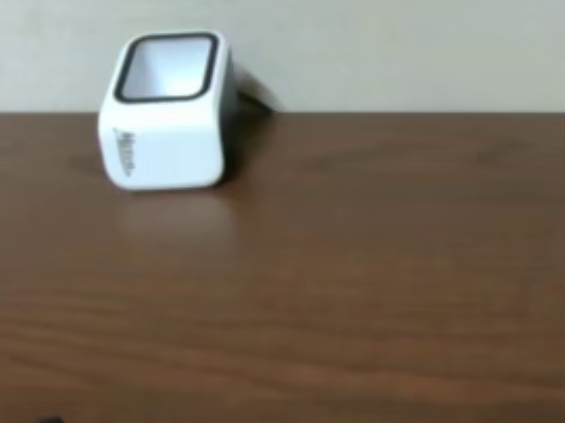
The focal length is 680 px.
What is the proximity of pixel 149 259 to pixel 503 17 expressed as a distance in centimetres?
32.9

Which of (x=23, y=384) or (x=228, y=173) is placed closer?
(x=23, y=384)

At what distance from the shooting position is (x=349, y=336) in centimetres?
36.2

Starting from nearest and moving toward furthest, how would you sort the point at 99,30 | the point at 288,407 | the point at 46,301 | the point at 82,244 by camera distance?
the point at 288,407
the point at 46,301
the point at 82,244
the point at 99,30

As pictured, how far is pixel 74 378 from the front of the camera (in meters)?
0.366

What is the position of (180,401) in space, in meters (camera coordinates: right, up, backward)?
(-0.048, -0.092, -0.341)

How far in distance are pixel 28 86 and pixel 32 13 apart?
7.3 centimetres

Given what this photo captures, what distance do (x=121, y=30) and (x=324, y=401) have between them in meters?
0.420

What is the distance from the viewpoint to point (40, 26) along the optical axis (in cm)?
64.5

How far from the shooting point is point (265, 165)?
1.789ft

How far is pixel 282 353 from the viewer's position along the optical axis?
0.359 m

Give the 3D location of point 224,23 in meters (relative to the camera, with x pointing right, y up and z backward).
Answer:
(-0.047, 0.160, -0.595)

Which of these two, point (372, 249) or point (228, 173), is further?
point (228, 173)

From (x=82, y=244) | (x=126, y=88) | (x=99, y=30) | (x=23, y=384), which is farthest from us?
(x=99, y=30)

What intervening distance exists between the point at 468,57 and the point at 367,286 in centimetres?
25.5

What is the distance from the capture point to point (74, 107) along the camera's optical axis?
2.234ft

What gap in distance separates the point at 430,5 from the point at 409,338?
0.303m

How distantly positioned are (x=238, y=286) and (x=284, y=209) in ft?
0.291

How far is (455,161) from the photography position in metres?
0.515

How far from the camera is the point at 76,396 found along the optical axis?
0.354 meters

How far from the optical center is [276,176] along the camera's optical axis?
20.83 inches

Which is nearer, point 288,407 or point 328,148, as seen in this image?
point 288,407

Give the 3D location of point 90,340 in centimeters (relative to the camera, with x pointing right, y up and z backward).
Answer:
(-10.1, -7.0, -39.0)
